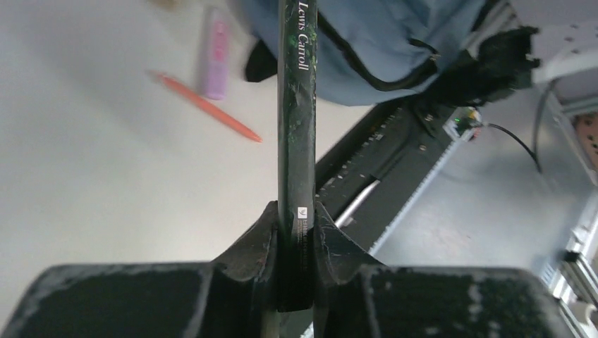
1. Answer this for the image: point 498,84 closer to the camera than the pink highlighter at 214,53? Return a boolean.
False
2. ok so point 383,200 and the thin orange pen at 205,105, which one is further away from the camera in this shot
Point 383,200.
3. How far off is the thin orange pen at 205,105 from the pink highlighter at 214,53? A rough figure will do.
Somewhere around 7 cm.
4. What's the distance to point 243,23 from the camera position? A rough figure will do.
Roughly 40 cm.
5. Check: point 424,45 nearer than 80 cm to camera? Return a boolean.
True
